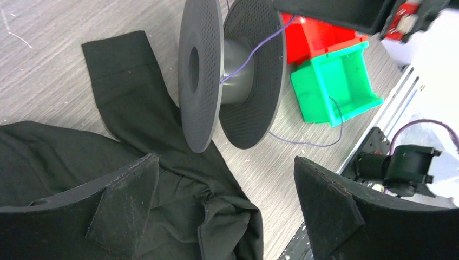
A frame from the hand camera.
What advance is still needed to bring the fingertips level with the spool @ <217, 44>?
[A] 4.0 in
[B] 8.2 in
[A]
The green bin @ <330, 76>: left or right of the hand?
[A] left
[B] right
[B]
